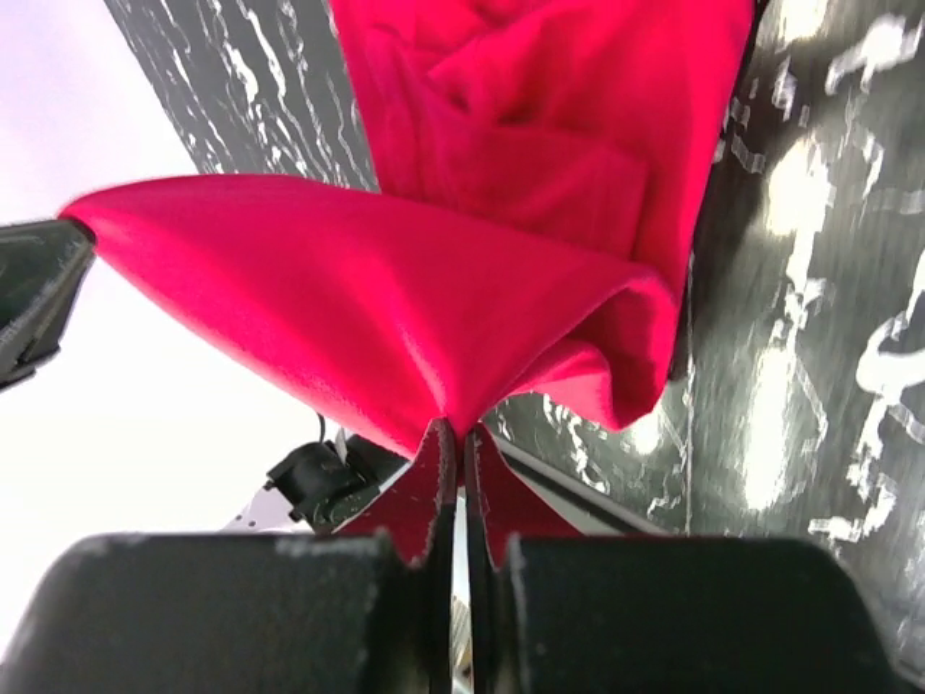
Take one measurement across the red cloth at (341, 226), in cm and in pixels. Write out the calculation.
Actual size ~ 24.6 cm
Endpoints: (88, 226), (693, 226)
Size in pixels = 693 - 88 = 605 px
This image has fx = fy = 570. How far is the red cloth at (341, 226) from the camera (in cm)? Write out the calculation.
Depth = focal length * actual size / size in pixels = 570 * 24.6 / 605 = 23.2 cm
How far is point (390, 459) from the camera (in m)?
0.602
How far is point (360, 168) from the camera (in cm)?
37.9
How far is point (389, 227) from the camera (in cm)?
20.5
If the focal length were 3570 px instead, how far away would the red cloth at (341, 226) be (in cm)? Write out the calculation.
Depth = focal length * actual size / size in pixels = 3570 * 24.6 / 605 = 145.2 cm
